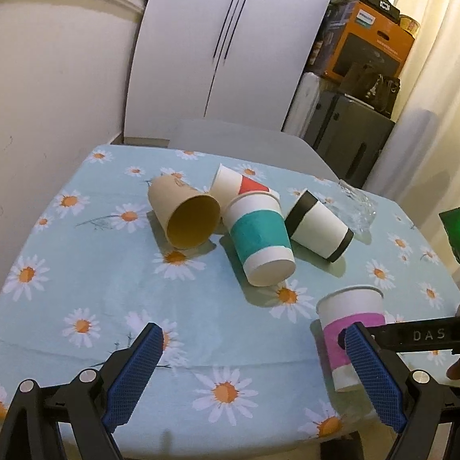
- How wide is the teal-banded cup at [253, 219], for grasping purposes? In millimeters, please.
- 57 millimeters
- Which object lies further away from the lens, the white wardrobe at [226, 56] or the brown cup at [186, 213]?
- the white wardrobe
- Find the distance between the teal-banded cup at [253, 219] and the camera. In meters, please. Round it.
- 0.26 meters
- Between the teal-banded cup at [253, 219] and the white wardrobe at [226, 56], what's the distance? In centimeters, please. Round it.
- 137 centimeters
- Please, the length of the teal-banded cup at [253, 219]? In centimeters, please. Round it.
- 11 centimeters
